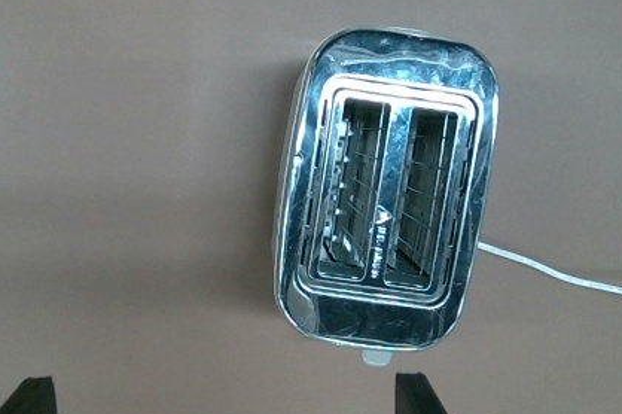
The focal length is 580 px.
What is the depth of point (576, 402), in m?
0.640
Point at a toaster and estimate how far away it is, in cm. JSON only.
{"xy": [389, 207], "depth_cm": 44.1}
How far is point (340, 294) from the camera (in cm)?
44.7
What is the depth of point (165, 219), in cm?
62.5
